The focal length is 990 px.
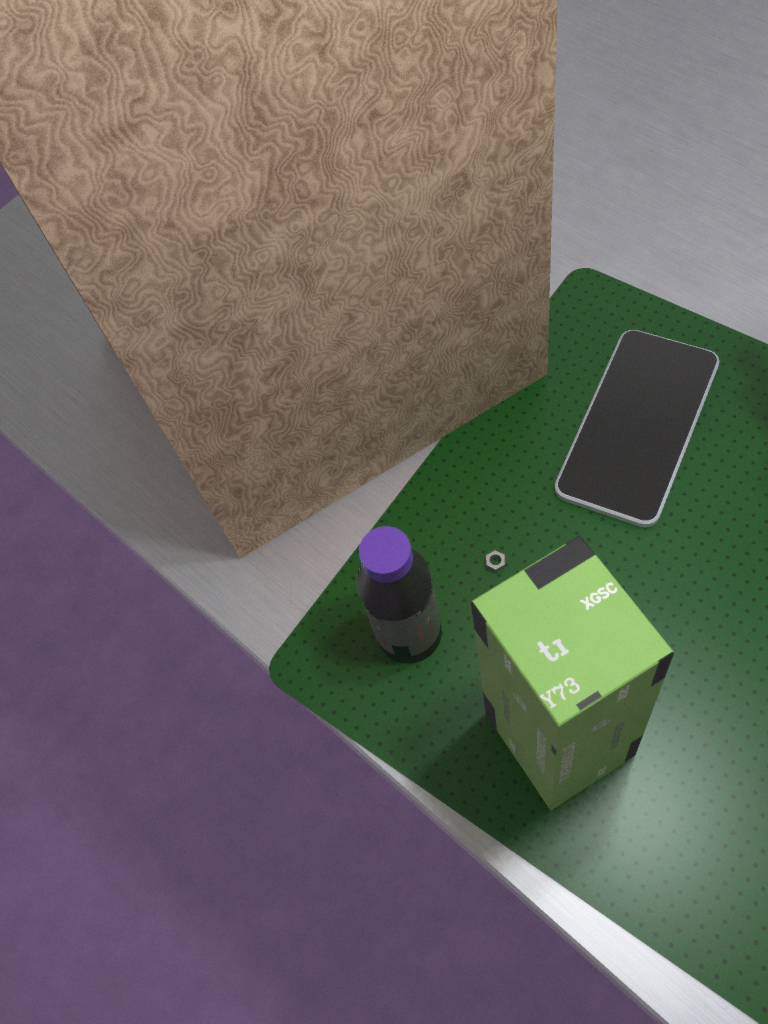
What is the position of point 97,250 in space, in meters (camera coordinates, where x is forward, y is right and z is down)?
(0.456, -0.132, -0.120)

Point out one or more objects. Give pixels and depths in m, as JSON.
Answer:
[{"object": "bottle", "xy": [398, 596], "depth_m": 0.585}, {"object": "phone", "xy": [637, 428], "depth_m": 0.728}]

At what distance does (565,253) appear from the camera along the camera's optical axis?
82.5cm

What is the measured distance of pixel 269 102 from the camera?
1.465 feet

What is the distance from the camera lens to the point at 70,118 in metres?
0.401

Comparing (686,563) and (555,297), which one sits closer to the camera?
(686,563)

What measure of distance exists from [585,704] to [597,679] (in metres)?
0.013

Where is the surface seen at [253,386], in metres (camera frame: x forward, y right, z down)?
(0.590, -0.078, -0.075)

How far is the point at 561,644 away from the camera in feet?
1.533

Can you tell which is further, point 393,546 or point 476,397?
point 476,397

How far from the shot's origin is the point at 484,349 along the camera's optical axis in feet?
2.282

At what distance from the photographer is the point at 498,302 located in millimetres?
662

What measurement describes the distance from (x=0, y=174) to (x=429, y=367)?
169.1 centimetres

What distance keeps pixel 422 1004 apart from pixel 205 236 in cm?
105.5

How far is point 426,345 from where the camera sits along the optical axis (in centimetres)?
65.4

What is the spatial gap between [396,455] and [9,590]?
1041mm

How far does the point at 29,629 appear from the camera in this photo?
153.5 centimetres

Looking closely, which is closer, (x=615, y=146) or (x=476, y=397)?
(x=476, y=397)
